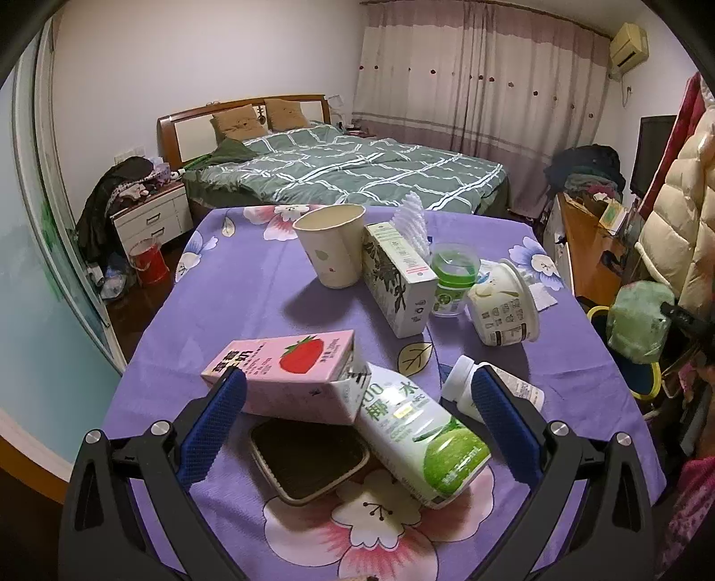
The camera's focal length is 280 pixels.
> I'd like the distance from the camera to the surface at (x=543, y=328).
29.1cm
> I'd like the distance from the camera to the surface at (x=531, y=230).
47.2cm
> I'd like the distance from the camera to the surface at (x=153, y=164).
143.8cm
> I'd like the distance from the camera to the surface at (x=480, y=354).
26.4cm
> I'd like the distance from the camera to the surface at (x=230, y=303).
31.0cm
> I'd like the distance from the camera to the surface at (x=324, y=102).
258.9cm
